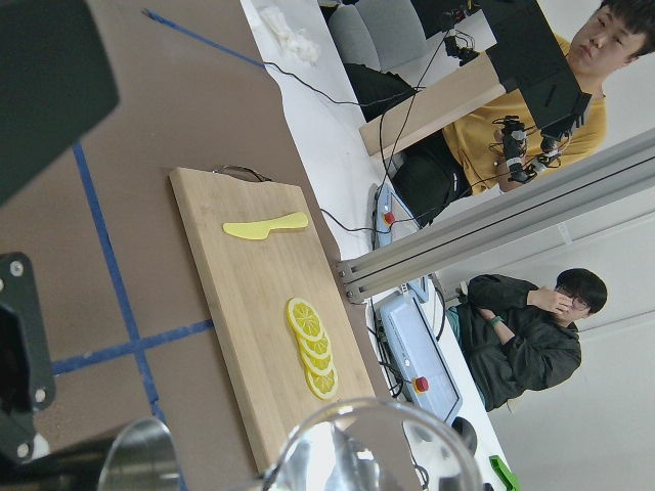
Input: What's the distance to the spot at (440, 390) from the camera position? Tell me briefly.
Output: Roughly 105.5 centimetres.
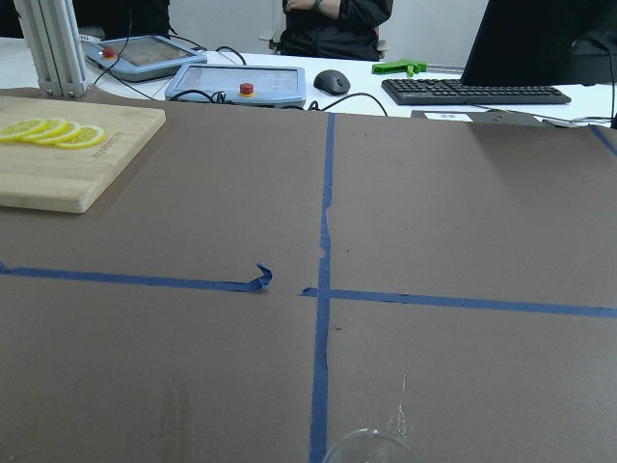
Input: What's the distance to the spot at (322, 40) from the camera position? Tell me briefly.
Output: Roughly 179.9 centimetres.
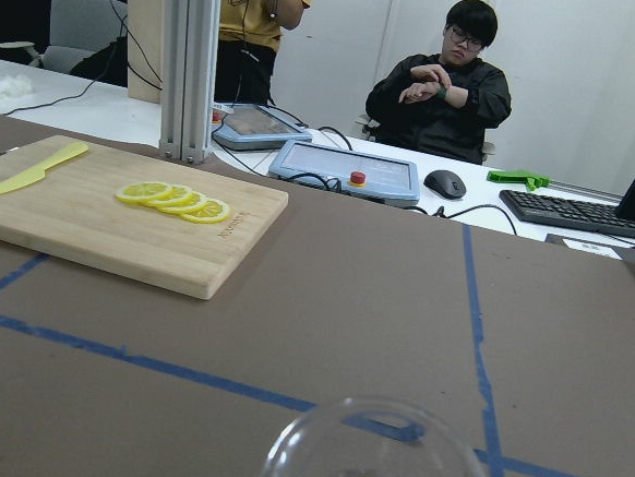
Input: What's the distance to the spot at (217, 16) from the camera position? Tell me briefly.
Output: Roughly 62.7 centimetres.
